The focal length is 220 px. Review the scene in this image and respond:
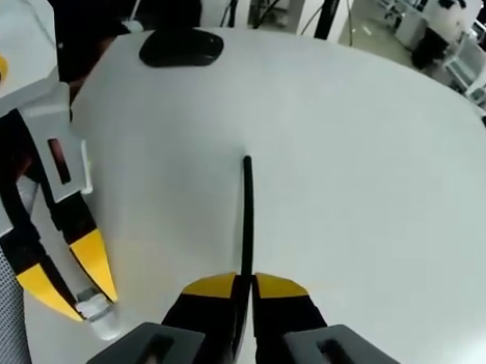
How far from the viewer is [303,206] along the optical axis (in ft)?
0.51

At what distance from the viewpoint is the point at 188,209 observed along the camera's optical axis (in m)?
0.14

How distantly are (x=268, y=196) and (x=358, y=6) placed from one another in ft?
15.75

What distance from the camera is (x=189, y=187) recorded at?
0.501ft

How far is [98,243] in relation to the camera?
0.328 feet

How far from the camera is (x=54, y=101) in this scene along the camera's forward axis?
0.08 m

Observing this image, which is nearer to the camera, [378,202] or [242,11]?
[378,202]

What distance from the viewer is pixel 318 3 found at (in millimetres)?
1100

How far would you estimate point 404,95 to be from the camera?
0.26 m

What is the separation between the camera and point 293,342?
0.05 m

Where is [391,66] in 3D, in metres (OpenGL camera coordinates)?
(0.285, 0.212, -0.302)

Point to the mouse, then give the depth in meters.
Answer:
[181,48], 0.198 meters

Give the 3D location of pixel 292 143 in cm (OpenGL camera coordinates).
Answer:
(4.2, 3.2, -18.1)

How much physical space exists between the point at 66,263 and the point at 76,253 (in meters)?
0.05

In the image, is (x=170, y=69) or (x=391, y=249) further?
(x=170, y=69)

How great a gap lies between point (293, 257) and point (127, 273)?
0.11 m

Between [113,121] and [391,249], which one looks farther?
[113,121]

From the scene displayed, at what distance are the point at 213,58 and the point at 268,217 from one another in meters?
0.18
